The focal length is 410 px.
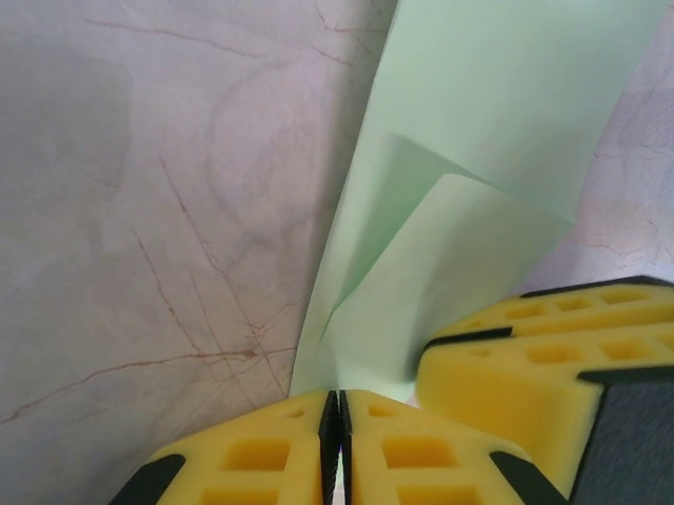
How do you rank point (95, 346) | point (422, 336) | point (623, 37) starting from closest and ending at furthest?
point (95, 346)
point (422, 336)
point (623, 37)

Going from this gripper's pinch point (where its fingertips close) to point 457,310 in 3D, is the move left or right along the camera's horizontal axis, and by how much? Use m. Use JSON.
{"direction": "right", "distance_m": 0.033}

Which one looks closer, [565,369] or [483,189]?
[565,369]

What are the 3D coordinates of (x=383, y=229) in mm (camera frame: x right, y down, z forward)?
(11, -5, 89)

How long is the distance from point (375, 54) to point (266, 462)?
7.7 cm

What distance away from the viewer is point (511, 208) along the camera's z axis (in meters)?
0.116

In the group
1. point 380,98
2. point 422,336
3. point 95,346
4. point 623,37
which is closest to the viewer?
point 95,346

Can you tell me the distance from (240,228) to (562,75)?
0.104 metres

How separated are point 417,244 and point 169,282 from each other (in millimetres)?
56

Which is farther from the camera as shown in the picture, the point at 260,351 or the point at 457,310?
the point at 457,310

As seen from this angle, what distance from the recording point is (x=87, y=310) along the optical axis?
0.059 metres

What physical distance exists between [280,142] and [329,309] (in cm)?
3.5

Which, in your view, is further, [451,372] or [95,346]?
[451,372]

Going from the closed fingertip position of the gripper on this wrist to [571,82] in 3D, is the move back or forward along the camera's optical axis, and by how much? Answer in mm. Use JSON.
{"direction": "forward", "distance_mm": 27}

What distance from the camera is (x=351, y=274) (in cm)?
8.7

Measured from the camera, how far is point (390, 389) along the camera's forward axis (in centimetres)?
10.2

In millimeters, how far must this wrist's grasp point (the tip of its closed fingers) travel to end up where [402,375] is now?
21

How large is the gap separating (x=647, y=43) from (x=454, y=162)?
0.106m

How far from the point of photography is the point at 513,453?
6.2cm

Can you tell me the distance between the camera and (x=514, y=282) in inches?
4.93

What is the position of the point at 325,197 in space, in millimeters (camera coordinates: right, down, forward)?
(-1, -11, 79)

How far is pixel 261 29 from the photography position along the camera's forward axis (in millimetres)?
65

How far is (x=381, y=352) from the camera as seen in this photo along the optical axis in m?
0.097

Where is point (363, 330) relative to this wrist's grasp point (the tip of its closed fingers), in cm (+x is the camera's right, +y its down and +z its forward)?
(0.7, -1.8, 0.0)

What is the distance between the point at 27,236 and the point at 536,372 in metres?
0.084

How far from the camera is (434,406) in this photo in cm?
9.5

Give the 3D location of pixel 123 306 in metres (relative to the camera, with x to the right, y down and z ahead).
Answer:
(-0.031, 0.008, 0.062)
